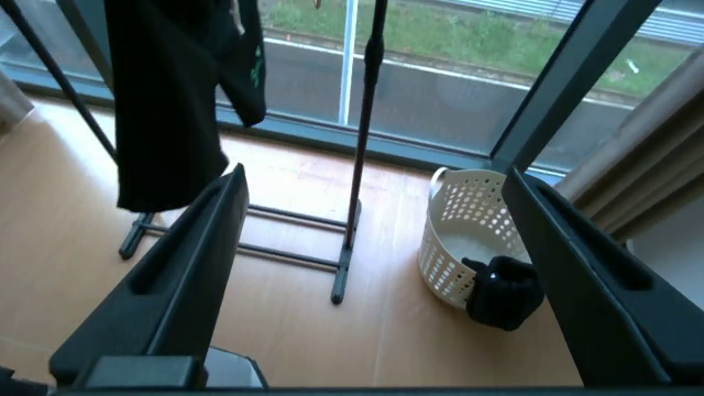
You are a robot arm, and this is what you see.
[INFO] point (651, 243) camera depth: 1.2 m
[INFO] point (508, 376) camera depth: 1.1 m
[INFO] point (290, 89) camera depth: 1.5 m
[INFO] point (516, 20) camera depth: 1.2 m
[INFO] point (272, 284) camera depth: 1.2 m
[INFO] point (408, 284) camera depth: 1.2 m
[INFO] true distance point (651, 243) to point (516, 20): 0.9 m
